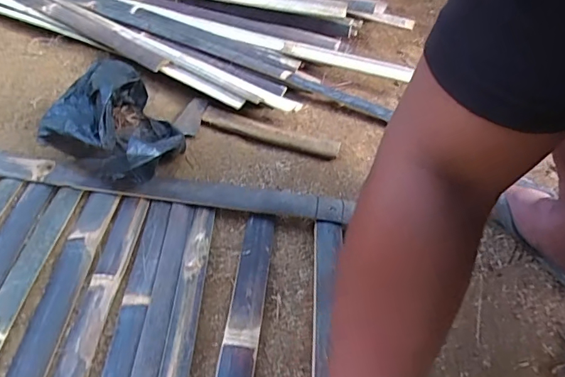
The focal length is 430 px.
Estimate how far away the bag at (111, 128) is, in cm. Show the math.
Edges: (67, 88), (153, 176)
Real size ≈ 17.8 cm
Apparent size = √((153 - 67)² + (176 - 88)²) = 123 px
Distance = focal length · real size / apparent size = 430 · 17.8 / 123 = 62.2 cm
